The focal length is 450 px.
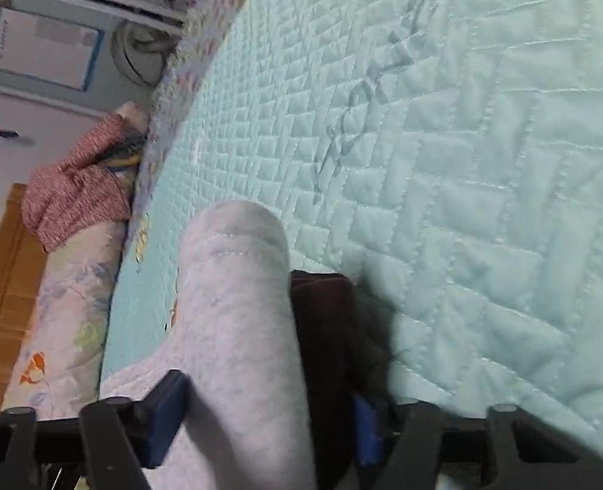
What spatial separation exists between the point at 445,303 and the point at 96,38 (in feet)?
7.912

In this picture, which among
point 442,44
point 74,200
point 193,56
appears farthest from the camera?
point 74,200

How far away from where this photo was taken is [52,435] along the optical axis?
73mm

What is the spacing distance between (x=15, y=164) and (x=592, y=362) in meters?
2.418

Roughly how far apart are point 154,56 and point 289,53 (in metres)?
2.161

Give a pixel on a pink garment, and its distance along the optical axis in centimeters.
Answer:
[77,195], 121.0 centimeters

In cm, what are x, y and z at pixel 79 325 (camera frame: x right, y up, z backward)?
(-53.4, -18.9, -97.4)

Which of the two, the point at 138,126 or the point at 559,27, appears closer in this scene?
the point at 559,27

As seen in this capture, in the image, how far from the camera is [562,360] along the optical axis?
3.08 inches

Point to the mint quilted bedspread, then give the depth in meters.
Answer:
(505, 123), 0.109 meters

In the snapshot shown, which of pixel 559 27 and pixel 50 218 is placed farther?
pixel 50 218

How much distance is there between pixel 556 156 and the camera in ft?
0.301

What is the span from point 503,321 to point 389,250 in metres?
0.053

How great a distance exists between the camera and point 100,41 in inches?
78.45

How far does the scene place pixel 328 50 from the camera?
22.9cm

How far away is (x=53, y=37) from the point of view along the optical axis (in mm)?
1905

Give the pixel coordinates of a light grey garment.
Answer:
[246,340]

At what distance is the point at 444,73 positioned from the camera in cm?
13.7

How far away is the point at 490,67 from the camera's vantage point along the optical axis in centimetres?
11.7

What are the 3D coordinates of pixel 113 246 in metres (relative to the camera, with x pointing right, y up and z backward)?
(-0.511, 0.001, -1.151)

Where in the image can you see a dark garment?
(324,328)
